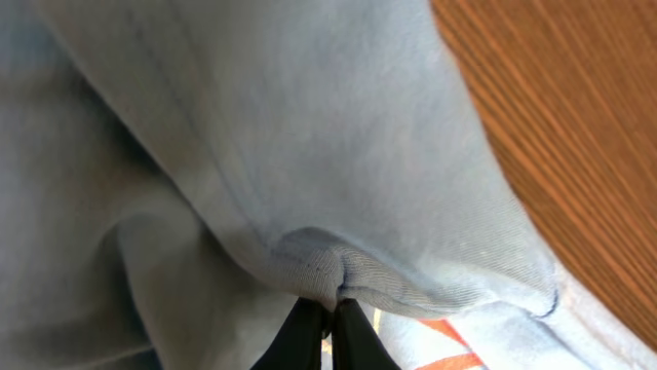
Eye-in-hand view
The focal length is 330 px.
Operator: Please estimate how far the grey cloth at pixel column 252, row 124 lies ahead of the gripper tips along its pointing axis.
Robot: About 0.7 cm.
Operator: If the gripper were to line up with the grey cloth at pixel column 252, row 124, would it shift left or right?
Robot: Left.
